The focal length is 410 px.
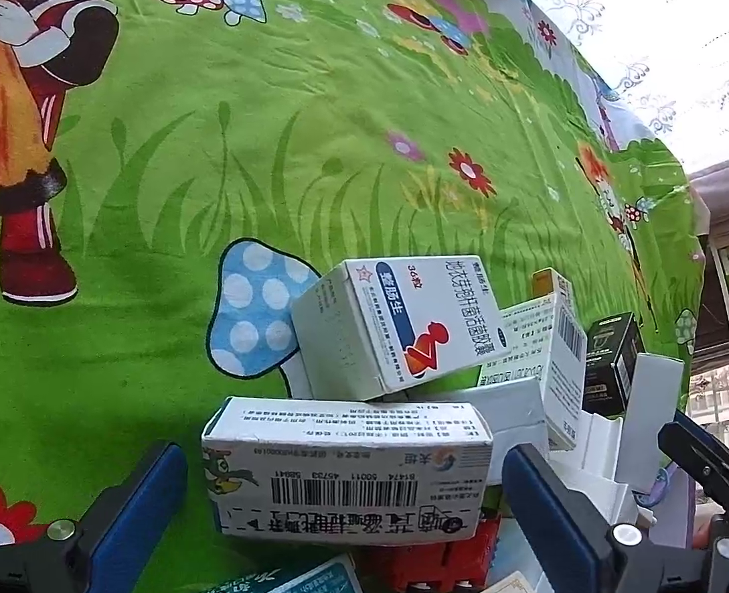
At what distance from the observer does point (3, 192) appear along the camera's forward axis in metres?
0.094

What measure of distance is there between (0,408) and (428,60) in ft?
1.090

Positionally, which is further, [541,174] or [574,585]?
[541,174]

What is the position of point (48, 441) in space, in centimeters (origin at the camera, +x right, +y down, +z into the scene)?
(-8.8, 3.9, 8.5)

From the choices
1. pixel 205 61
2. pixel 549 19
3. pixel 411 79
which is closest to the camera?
pixel 205 61

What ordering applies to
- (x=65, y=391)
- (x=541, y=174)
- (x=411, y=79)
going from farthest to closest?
(x=541, y=174), (x=411, y=79), (x=65, y=391)

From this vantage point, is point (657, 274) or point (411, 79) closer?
point (411, 79)

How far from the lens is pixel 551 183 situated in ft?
1.118

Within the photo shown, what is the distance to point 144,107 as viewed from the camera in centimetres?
13.6

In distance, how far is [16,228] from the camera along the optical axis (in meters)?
0.096

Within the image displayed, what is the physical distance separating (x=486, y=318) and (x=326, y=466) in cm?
8.3

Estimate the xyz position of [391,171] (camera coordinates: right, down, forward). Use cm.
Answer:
(1.4, -6.4, 20.5)

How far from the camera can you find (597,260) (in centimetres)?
35.6

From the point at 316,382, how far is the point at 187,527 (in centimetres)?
6.4

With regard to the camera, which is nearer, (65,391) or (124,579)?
(124,579)

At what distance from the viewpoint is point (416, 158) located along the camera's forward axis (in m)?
0.223

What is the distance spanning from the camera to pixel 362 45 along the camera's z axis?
0.235 metres

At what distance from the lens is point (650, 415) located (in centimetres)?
20.6

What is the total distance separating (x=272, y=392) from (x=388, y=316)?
0.154 feet

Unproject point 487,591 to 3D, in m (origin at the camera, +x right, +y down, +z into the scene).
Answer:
(0.045, 0.103, 0.115)

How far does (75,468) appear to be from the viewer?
88 mm

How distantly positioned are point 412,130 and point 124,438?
0.214 m

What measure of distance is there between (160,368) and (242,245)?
0.054m
